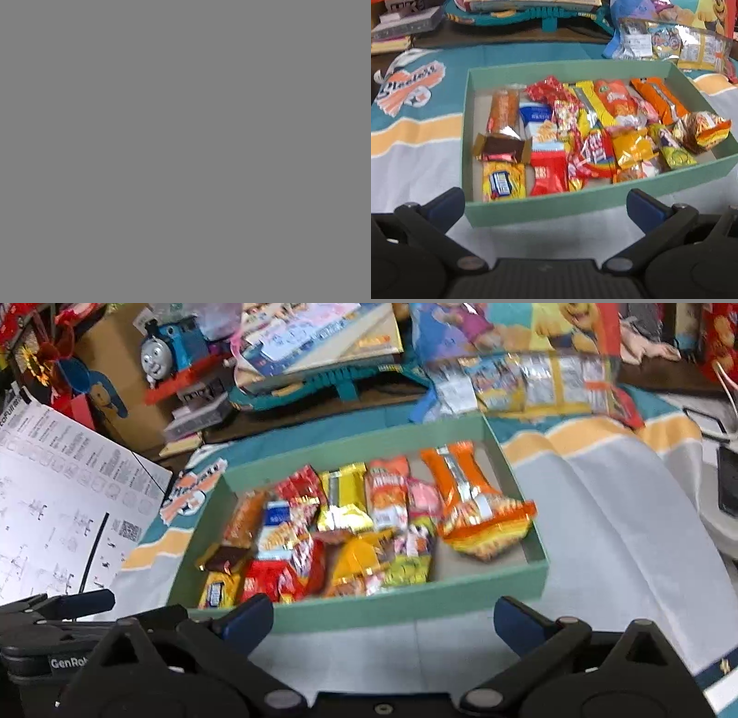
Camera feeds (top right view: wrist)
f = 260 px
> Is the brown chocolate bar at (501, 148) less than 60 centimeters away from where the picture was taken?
Yes.
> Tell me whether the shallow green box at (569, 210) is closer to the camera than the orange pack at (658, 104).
Yes.
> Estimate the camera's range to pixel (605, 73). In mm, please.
433 millimeters or so.
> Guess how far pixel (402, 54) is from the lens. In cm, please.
About 50.9 centimeters.
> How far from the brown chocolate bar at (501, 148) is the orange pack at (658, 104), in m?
The distance is about 0.274 meters.
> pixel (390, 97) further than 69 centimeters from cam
No.
